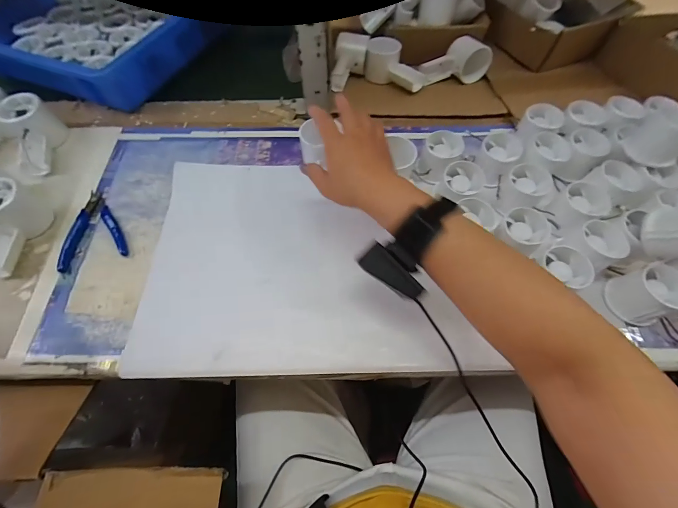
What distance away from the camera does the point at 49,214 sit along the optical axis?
16.95 inches

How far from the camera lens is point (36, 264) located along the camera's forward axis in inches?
15.34

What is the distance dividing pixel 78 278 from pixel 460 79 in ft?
2.131

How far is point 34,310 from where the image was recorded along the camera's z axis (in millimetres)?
365

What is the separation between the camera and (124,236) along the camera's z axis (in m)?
0.407

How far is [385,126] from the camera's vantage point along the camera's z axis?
1.666 feet

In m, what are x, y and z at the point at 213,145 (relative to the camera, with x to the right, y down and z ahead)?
(-0.197, -0.171, 0.488)

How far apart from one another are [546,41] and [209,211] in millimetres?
598

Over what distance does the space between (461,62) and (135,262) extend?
0.591m

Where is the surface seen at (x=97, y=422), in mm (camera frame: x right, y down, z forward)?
(-492, 343, 632)

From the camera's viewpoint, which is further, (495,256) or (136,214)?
(136,214)

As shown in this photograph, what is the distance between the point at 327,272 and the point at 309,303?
0.044 meters

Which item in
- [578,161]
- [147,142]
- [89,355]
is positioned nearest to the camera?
[89,355]

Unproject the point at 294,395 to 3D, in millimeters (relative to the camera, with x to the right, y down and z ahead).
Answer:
(-69, 221, 484)

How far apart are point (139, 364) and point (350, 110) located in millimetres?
367

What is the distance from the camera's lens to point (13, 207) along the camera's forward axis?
15.64 inches

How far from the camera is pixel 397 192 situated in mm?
287

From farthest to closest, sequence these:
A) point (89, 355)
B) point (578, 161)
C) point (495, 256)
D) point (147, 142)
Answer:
point (147, 142)
point (578, 161)
point (89, 355)
point (495, 256)

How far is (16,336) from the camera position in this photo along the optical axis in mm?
350

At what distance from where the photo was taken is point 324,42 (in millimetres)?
427

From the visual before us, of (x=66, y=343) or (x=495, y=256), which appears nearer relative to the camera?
(x=495, y=256)

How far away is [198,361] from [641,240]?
1.649 ft

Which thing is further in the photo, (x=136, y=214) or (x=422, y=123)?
(x=422, y=123)
